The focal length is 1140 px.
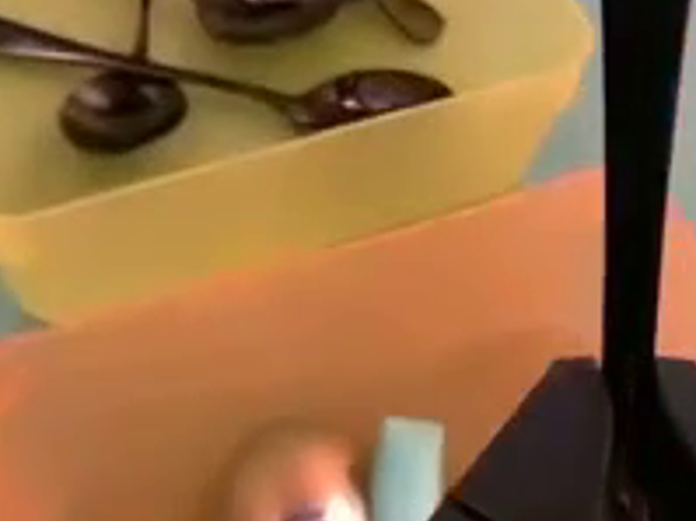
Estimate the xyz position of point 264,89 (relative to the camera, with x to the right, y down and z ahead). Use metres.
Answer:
(-0.027, -0.058, 0.395)

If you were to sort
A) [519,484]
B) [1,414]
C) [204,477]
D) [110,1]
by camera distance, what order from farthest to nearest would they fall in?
[110,1], [204,477], [1,414], [519,484]

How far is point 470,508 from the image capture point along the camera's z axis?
74mm

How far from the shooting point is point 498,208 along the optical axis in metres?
0.303

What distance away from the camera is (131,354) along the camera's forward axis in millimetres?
291

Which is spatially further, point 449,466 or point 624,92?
point 449,466

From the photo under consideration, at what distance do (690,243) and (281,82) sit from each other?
0.166 metres

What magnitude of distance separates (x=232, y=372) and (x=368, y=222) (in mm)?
69

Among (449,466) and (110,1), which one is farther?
(110,1)

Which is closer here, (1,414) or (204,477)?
(1,414)

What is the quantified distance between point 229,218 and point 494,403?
0.313 feet

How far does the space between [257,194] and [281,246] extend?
1.27 inches

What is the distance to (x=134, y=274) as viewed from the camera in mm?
326

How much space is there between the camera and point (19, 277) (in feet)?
1.026

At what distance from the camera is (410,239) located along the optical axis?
0.989 ft

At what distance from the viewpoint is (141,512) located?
1.043 feet

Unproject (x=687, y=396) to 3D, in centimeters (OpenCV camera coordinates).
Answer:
(2.8, 1.1, 9.2)

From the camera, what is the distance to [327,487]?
316 millimetres

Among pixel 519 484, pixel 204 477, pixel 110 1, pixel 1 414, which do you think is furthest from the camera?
pixel 110 1

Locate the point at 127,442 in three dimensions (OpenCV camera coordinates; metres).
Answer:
(-0.056, 0.047, 0.313)

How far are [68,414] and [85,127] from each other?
0.109m

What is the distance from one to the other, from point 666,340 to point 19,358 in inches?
6.47

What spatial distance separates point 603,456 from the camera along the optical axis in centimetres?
8.2
